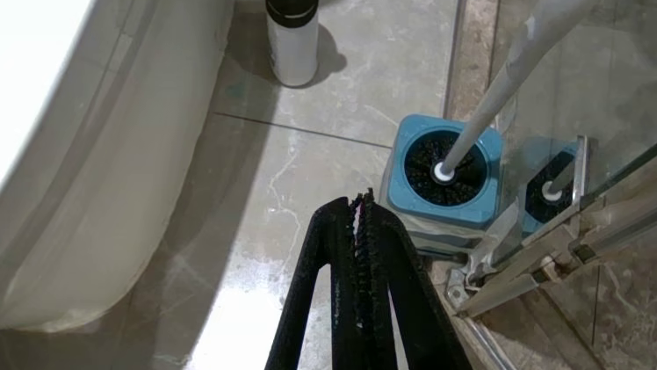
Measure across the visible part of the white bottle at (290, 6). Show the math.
Physical size ≈ 5.5 cm
Edges: (266, 6), (317, 7)
Size in pixels = √((317 - 266)² + (7 - 6)²) = 51 px
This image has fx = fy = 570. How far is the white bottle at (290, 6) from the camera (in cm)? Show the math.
Distance from the camera = focal length × physical size / size in pixels = 570 × 5.5 / 51 = 61.5 cm
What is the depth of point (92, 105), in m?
0.349
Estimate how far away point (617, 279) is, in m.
0.666
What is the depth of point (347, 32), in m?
0.781
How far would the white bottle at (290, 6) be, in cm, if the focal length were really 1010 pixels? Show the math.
Distance from the camera = focal length × physical size / size in pixels = 1010 × 5.5 / 51 = 108.9 cm
